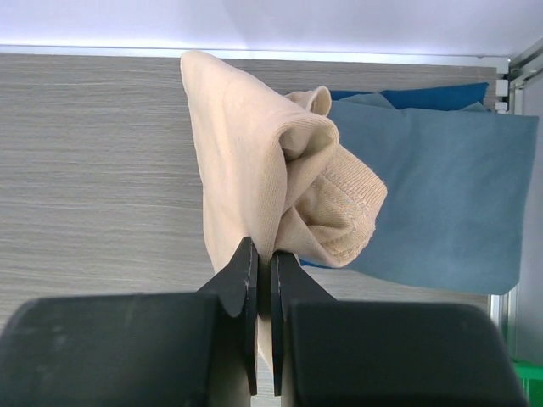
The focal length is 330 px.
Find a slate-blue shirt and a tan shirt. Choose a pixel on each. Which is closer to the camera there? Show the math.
Slate-blue shirt: pixel (441, 186), depth: about 36.1 cm
Tan shirt: pixel (247, 144), depth: about 13.0 cm
Comparison: 13.0 < 36.1
Closer to the camera: tan shirt
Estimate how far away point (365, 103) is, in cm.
38.6
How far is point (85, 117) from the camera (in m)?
0.448
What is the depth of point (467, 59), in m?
0.418
